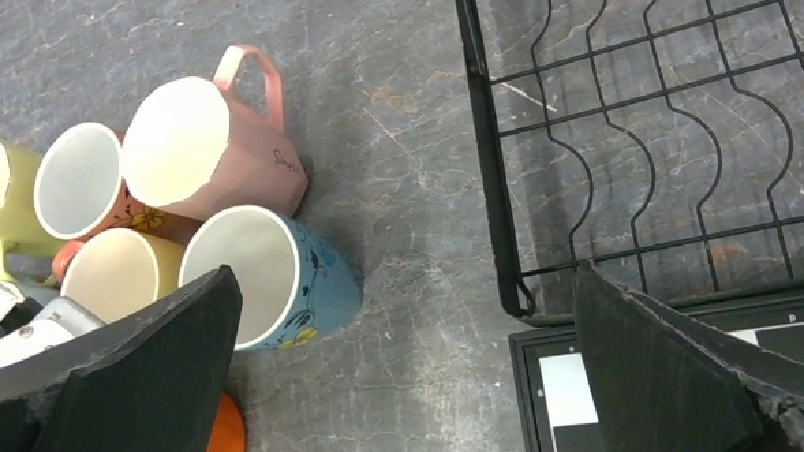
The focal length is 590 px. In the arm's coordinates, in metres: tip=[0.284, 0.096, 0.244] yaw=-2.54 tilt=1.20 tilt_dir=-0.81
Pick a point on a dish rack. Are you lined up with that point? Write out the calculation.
Dish rack: pixel (729, 33)
Going straight down, the gripper lands at: (541, 336)
Error right in the picture: about 0.117 m
Error up in the picture: about 0.169 m
Picture right, in the arm's axes = (cos(yaw), sin(yaw)) = (cos(-2.54), sin(-2.54)) = (-0.824, -0.566)
Picture up, in the arm's axes = (-sin(yaw), cos(yaw)) = (0.566, -0.824)
Move = error right * picture right + error up * picture up = 0.117 * (-0.824, -0.566) + 0.169 * (0.566, -0.824) = (-0.001, -0.205) m
Target = tip + move = (0.284, 0.096) + (-0.001, -0.205) = (0.283, -0.109) m
Length of the move = sqrt((-0.001)^2 + (-0.205)^2) = 0.205 m
Lined up (within 0.02 m)? 0.205 >= 0.02, so no
